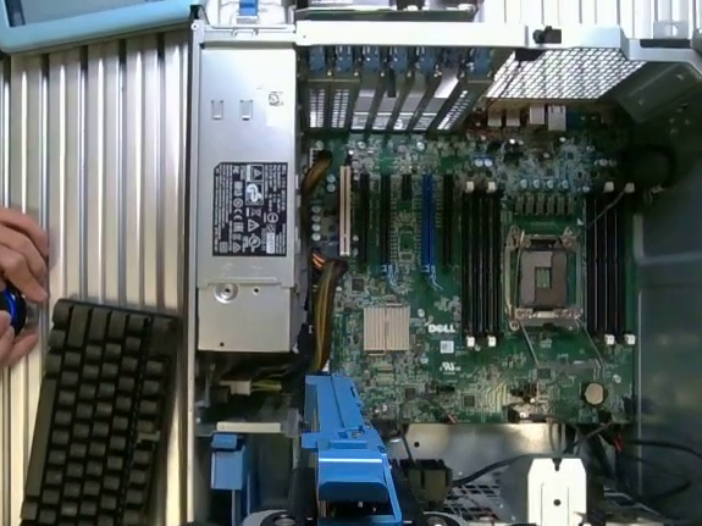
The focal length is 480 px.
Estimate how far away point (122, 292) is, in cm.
49.5
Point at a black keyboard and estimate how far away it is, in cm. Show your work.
Pixel: (100, 427)
Opposite edges: (33, 441), (156, 460)
Span in pixels = √((156 − 33)² + (460 − 441)²) = 124 px
Physical span ≈ 12.1 cm
Depth = focal length × physical span ÷ span in pixels = 480 × 12.1 ÷ 124 = 46.8 cm
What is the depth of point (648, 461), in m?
0.43
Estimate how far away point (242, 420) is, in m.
0.34
